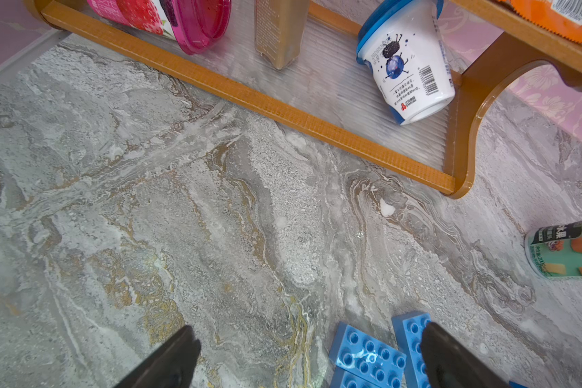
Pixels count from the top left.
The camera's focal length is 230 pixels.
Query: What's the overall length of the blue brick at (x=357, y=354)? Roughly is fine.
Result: 7 cm
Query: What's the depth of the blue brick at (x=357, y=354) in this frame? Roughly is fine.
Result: 20 cm
